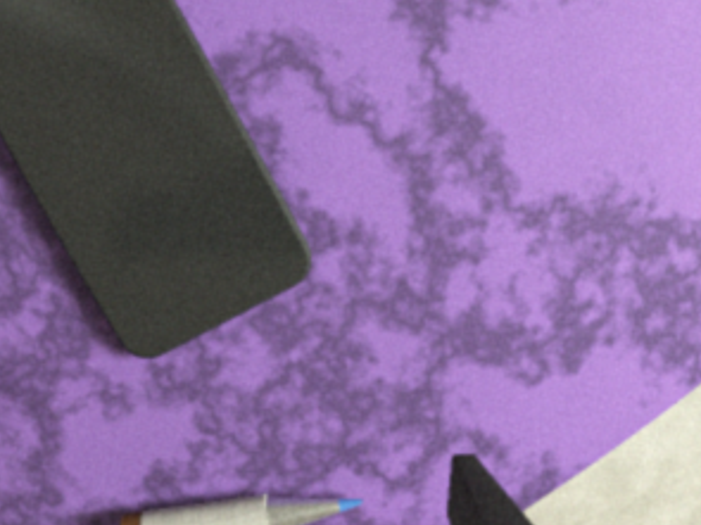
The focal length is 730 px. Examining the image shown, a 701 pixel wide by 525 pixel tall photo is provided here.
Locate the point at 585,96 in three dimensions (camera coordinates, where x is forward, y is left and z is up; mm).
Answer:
(226, -77, 54)

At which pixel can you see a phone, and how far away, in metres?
(122, 127), 0.207 metres

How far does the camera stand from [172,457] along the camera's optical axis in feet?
0.79

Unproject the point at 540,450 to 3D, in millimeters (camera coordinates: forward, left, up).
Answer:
(254, -70, -68)

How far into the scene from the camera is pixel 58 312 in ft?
0.74

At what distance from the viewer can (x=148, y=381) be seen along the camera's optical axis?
0.23 m

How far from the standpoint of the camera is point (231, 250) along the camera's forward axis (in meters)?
0.22

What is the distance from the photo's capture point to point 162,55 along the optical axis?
0.20 metres

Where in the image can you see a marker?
(222, 523)

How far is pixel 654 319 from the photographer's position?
0.810 ft

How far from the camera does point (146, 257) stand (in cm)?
21.7

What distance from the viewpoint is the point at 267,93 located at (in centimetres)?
21.7
